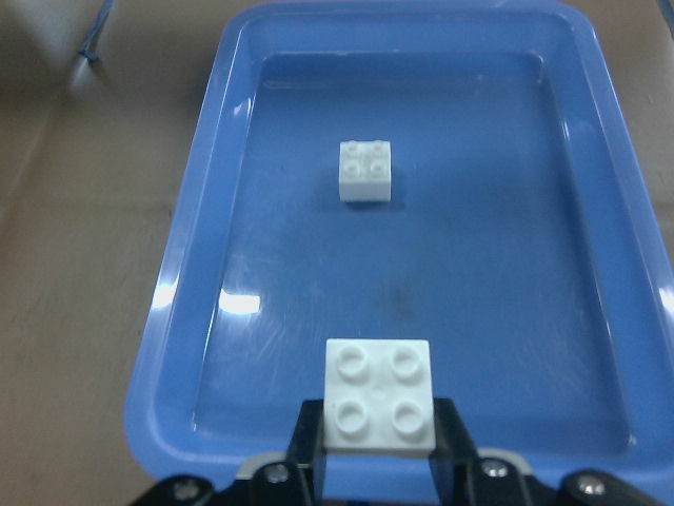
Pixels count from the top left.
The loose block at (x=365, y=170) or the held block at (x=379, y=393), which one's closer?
held block

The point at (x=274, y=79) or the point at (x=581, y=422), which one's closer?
point at (x=581, y=422)

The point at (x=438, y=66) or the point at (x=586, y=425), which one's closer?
point at (x=586, y=425)

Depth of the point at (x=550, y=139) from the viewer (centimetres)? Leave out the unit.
32.9

